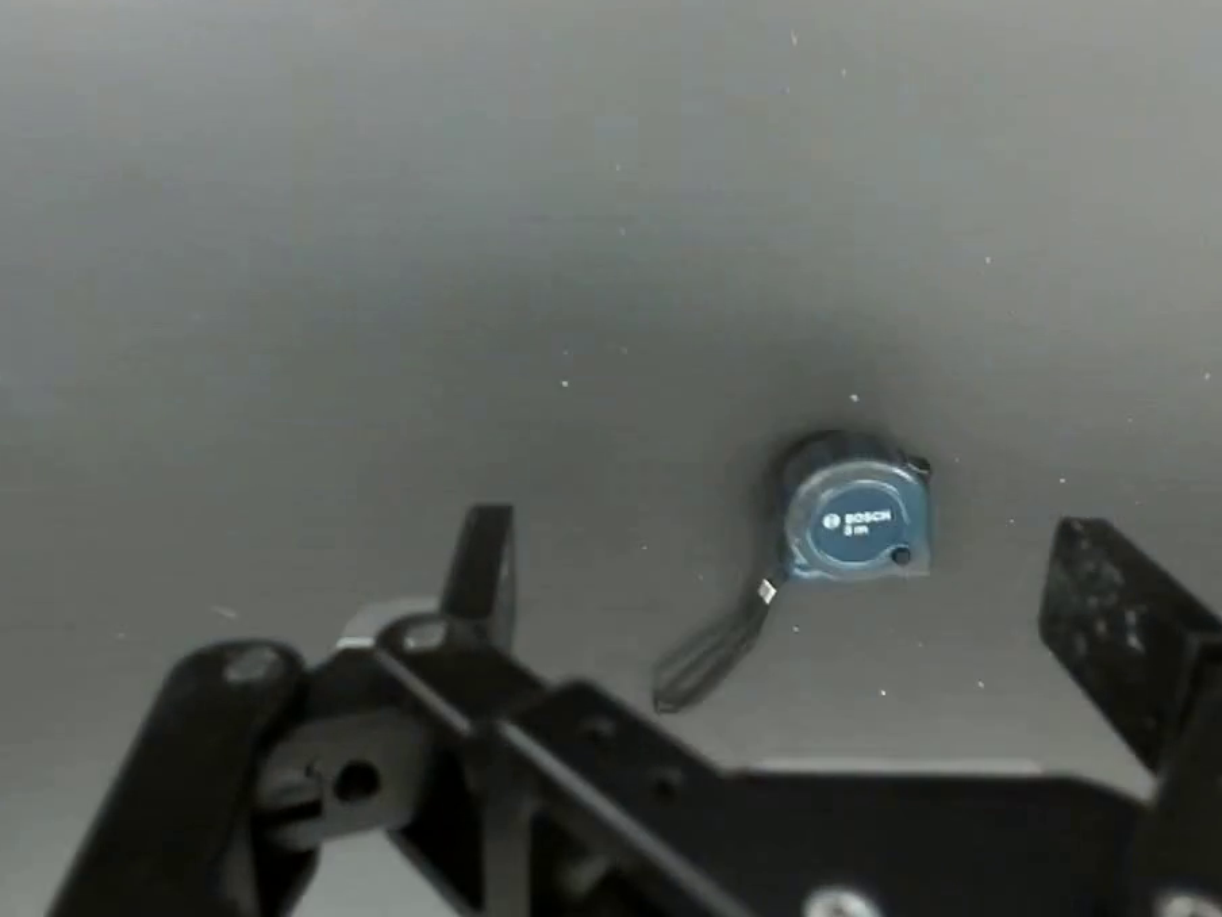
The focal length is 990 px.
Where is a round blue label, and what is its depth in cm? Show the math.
Pixel: (861, 520)
Opposite edges: (820, 551), (897, 501)
Span in pixels = √((897 − 820)² + (551 − 501)²) = 92 px
True span ≈ 3.7 cm
Depth = focal length × true span / span in pixels = 990 × 3.7 / 92 = 39.8 cm
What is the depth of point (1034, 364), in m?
0.411
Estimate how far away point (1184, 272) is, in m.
0.397
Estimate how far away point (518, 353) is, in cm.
41.1
